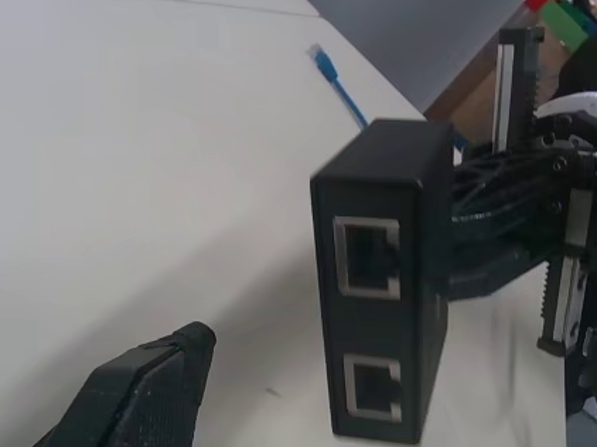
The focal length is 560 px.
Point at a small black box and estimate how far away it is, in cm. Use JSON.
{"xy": [381, 200], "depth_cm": 9.2}
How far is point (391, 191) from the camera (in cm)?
9.1
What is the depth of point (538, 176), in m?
0.166
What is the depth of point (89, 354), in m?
0.166
